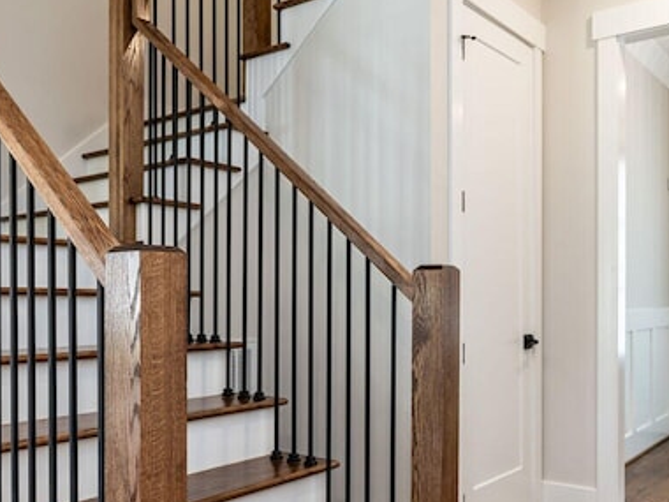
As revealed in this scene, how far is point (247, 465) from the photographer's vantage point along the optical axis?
2385mm

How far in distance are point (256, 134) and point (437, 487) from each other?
127cm

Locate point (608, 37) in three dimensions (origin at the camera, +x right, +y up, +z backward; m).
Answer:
(1.30, 1.01, -3.47)

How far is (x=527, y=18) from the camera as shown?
3.52m

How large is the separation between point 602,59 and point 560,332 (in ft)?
4.34

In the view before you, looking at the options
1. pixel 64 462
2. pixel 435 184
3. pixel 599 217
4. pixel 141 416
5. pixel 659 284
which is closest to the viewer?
pixel 141 416

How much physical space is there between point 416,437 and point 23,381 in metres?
1.21

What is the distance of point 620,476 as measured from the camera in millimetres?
3383

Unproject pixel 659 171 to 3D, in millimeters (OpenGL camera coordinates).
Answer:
(2448, 593, -5456)

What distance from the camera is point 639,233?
5053 mm

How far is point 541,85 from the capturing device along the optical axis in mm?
3643

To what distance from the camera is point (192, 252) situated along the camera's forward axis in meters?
3.37

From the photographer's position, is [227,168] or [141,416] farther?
[227,168]

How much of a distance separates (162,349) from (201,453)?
1214 millimetres

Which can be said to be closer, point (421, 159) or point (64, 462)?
point (64, 462)

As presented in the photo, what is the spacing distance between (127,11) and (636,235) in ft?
12.2

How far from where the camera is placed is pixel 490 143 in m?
3.24

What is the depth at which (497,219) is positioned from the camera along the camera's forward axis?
129 inches

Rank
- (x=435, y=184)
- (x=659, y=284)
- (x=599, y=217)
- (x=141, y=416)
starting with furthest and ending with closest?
(x=659, y=284) → (x=599, y=217) → (x=435, y=184) → (x=141, y=416)

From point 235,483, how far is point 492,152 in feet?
6.13

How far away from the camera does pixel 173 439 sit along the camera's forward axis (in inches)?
48.2

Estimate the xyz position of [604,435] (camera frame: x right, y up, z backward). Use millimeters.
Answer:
(1279, -875, -3366)

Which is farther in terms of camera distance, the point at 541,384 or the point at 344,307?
the point at 541,384
